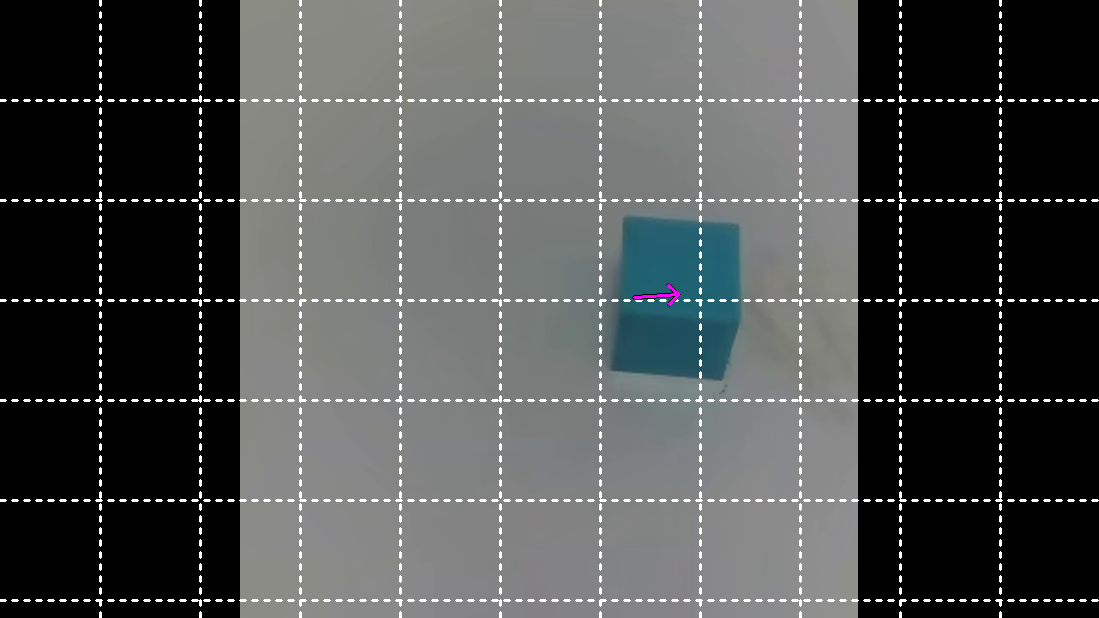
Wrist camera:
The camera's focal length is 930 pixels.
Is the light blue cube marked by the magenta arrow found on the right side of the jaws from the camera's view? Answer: yes
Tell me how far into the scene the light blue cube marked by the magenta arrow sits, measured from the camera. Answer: 33.4cm
